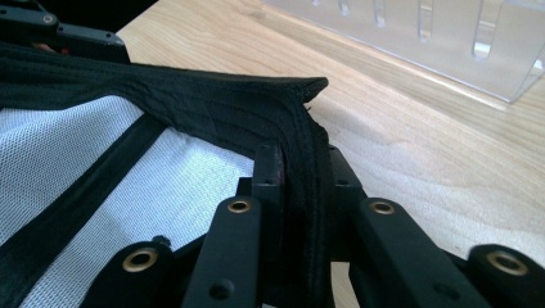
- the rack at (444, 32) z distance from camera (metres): 0.181
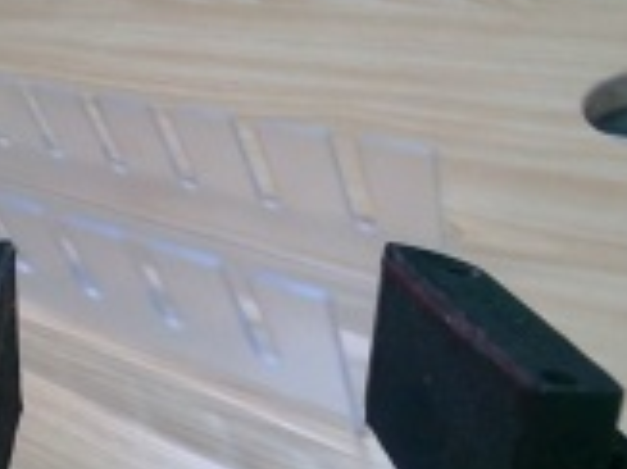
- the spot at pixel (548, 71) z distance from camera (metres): 0.396
